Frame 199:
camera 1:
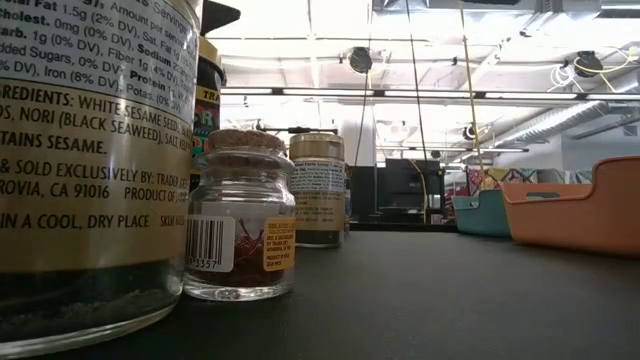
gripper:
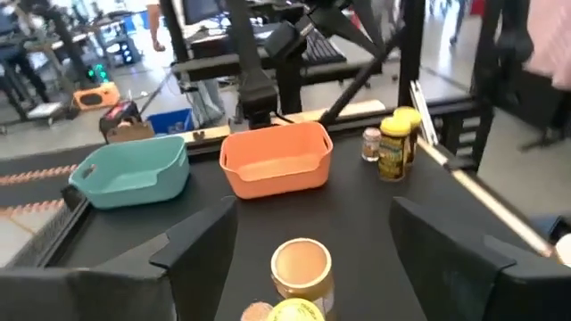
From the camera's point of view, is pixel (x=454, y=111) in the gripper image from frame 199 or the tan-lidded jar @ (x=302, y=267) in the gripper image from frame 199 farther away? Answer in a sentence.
Of the tan-lidded jar @ (x=302, y=267) in the gripper image from frame 199 and pixel (x=454, y=111) in the gripper image from frame 199, the one farther from the camera is pixel (x=454, y=111) in the gripper image from frame 199.
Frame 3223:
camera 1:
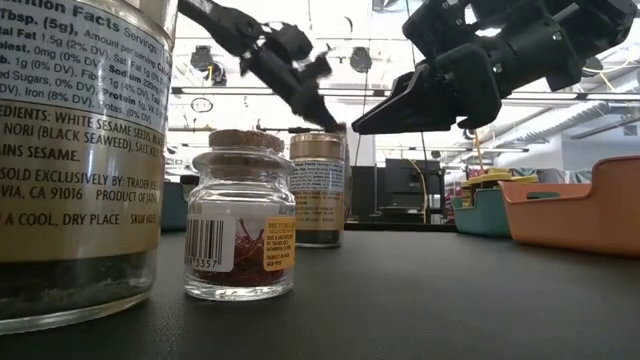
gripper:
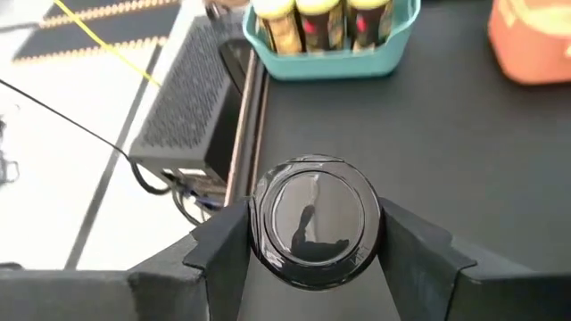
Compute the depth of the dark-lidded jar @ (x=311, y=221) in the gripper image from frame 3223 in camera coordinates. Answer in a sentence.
The distance from the camera to the dark-lidded jar @ (x=311, y=221) in the gripper image from frame 3223 is 9.5 centimeters.
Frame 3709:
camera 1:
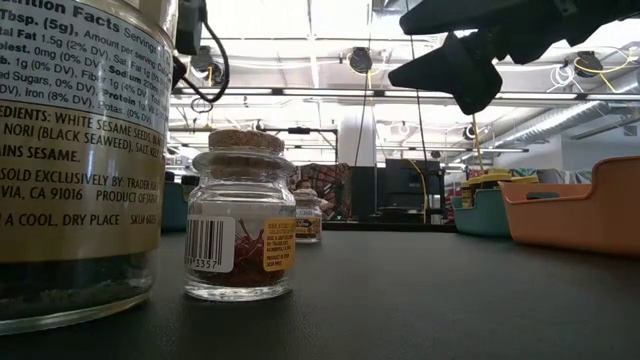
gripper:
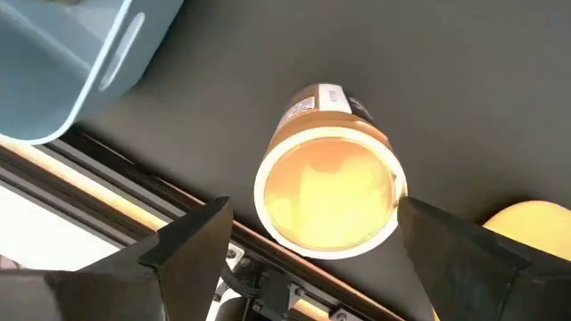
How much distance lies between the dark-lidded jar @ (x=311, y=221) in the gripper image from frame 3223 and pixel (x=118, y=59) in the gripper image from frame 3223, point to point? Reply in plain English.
Straight-line distance, the dark-lidded jar @ (x=311, y=221) in the gripper image from frame 3223 to pixel (x=118, y=59) in the gripper image from frame 3223: 240.9 centimeters.
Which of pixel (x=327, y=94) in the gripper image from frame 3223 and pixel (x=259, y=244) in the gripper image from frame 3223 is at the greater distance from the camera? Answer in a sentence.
Of pixel (x=327, y=94) in the gripper image from frame 3223 and pixel (x=259, y=244) in the gripper image from frame 3223, the one with the larger depth is pixel (x=327, y=94) in the gripper image from frame 3223.
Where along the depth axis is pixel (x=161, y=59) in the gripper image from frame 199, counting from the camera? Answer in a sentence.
Seen from the camera, pixel (x=161, y=59) in the gripper image from frame 199 lies at a depth of 462.3 centimeters.
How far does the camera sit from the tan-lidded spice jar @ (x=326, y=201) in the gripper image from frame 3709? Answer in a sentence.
In camera coordinates, the tan-lidded spice jar @ (x=326, y=201) in the gripper image from frame 3709 has a depth of 12.1 centimeters.
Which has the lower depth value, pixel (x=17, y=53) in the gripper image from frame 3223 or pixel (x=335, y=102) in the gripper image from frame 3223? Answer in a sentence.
Between pixel (x=17, y=53) in the gripper image from frame 3223 and pixel (x=335, y=102) in the gripper image from frame 3223, the lens is nearest to pixel (x=335, y=102) in the gripper image from frame 3223.
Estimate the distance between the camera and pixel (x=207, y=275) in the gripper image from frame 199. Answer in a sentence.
The scene depth at pixel (x=207, y=275) in the gripper image from frame 199 is 7.8 centimeters.
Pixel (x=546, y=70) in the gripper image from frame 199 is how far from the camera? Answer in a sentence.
The scene depth at pixel (x=546, y=70) in the gripper image from frame 199 is 186.6 centimeters.
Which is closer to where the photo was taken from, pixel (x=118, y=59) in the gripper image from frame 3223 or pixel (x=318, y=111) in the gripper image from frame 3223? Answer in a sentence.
Out of pixel (x=118, y=59) in the gripper image from frame 3223 and pixel (x=318, y=111) in the gripper image from frame 3223, closest to the camera is pixel (x=318, y=111) in the gripper image from frame 3223.
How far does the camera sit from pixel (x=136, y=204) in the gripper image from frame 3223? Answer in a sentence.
The estimated depth of pixel (x=136, y=204) in the gripper image from frame 3223 from the camera is 143.5 centimeters.
